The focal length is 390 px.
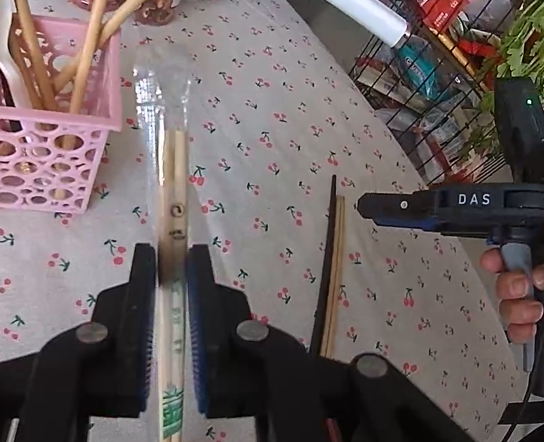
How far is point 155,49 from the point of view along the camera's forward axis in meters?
0.333

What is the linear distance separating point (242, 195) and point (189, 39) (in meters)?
0.186

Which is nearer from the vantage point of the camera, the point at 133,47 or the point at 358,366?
the point at 358,366

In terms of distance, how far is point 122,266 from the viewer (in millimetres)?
230

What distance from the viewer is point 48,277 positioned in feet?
0.659

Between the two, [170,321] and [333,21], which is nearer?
[170,321]

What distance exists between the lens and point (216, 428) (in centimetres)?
21.1

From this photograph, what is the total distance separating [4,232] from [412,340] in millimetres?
323

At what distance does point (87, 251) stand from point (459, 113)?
1.728 ft

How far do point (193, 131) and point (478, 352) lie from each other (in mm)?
357

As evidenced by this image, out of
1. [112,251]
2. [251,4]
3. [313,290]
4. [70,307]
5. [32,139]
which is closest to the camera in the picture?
[32,139]

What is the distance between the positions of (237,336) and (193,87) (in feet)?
0.987

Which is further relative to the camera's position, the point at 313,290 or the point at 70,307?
the point at 313,290

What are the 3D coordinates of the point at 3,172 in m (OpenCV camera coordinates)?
(-0.141, -0.022, 0.171)

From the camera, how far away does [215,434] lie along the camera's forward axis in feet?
0.688

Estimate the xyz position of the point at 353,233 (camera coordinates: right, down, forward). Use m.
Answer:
(0.074, 0.012, 0.346)

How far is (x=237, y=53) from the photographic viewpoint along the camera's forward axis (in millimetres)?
393

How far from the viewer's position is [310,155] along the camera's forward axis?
36.9 centimetres

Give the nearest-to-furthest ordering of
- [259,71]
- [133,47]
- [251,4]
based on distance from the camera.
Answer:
[133,47] → [259,71] → [251,4]

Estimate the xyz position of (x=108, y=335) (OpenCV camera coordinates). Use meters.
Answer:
(-0.032, 0.025, 0.074)

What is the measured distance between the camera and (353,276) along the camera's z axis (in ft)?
1.057

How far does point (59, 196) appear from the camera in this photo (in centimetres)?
20.7

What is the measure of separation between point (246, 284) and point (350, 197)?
0.149 meters
